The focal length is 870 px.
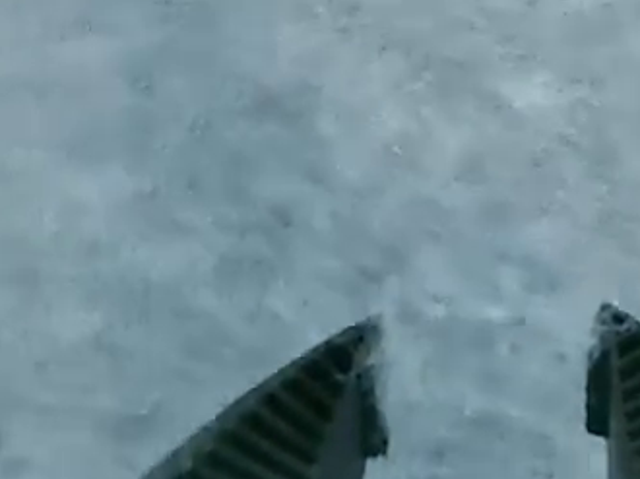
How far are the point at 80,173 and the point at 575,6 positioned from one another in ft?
0.369

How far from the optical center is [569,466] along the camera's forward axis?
0.469ft

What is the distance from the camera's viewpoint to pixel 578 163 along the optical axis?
0.150 m

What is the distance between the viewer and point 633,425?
0.100m

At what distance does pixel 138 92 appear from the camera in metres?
0.198

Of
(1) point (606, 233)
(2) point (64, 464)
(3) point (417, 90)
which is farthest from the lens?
(2) point (64, 464)

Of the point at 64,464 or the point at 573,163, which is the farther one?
the point at 64,464

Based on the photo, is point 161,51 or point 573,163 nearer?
point 573,163

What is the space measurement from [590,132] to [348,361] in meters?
0.063

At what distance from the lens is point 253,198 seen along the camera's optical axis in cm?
18.0

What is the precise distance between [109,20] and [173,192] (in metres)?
0.046

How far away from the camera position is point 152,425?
0.595ft

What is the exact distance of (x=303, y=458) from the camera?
104mm

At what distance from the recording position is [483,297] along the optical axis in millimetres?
154

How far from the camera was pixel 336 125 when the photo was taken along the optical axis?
174 mm

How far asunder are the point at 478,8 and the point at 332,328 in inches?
2.63

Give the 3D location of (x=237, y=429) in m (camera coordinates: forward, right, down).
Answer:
(0.108, -0.010, 0.023)

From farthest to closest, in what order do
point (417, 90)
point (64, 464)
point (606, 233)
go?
1. point (64, 464)
2. point (417, 90)
3. point (606, 233)

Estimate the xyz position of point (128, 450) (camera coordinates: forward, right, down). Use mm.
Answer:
(183, -37, 42)

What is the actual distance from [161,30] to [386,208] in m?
0.070

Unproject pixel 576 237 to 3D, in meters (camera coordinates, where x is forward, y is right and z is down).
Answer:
(0.148, 0.044, 0.000)

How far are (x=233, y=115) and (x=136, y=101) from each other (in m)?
0.025
